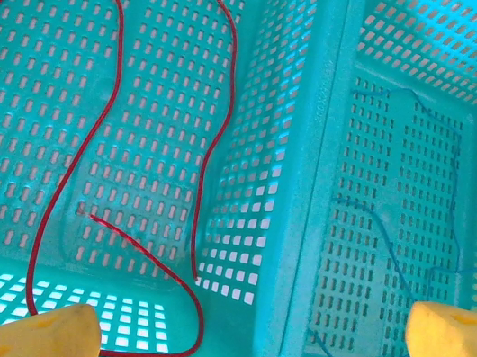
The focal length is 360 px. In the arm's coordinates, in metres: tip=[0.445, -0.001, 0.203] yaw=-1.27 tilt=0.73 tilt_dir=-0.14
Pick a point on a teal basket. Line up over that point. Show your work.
Teal basket: at (322, 174)
Where the gripper would land: (165, 282)
Offset right in the picture ~ 0.071 m
Offset up in the picture ~ 0.063 m
Picture right, in the arm's axes = (cos(yaw), sin(yaw)) = (cos(-1.27), sin(-1.27)) = (0.296, -0.955)
Picture up, in the arm's axes = (-sin(yaw), cos(yaw)) = (0.955, 0.296)
Move = offset right * picture right + offset up * picture up = 0.071 * (0.296, -0.955) + 0.063 * (0.955, 0.296) = (0.081, -0.049) m
New position = tip + move = (0.445, -0.001) + (0.081, -0.049) = (0.526, -0.050) m
Length of the move = sqrt(0.081**2 + (-0.049)**2) = 0.095 m
Already lined up (within 0.02 m)? 0.095 >= 0.02, so no
